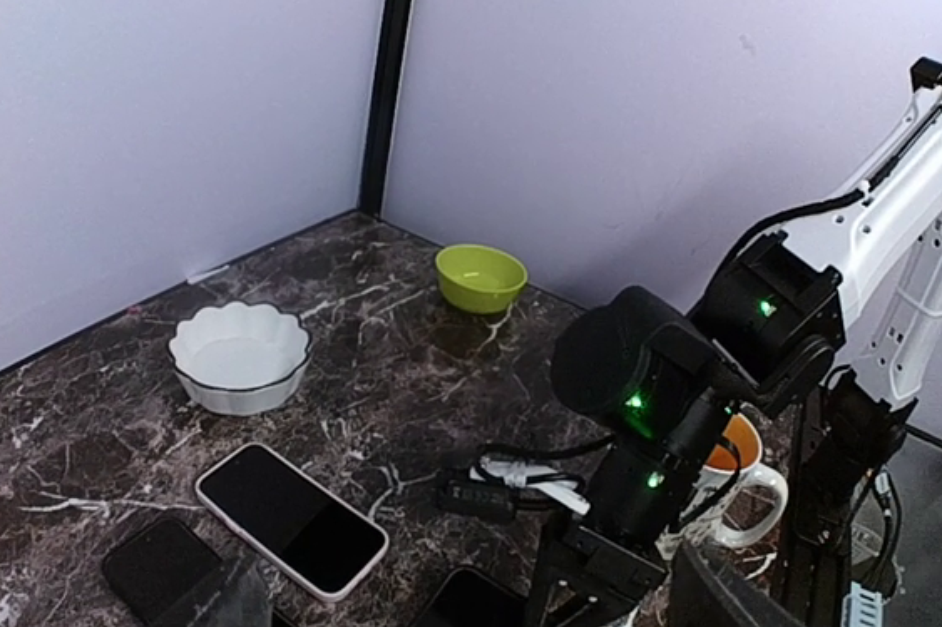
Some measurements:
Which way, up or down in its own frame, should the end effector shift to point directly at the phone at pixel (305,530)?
down
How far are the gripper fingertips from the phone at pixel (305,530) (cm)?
34.5 centimeters
